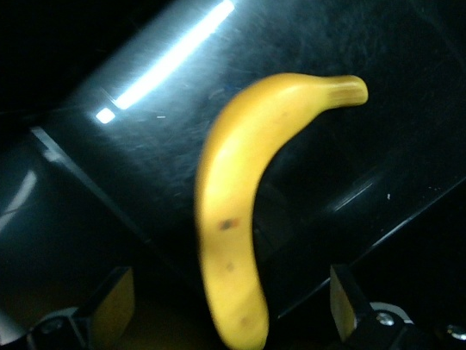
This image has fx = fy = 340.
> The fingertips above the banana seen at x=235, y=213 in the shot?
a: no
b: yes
a
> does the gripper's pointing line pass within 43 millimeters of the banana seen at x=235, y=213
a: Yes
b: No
a
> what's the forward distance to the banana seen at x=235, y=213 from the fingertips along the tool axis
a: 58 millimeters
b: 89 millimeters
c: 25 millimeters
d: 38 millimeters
c
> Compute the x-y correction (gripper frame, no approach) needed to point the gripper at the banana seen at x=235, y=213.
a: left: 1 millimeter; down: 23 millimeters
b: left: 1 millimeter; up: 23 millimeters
b
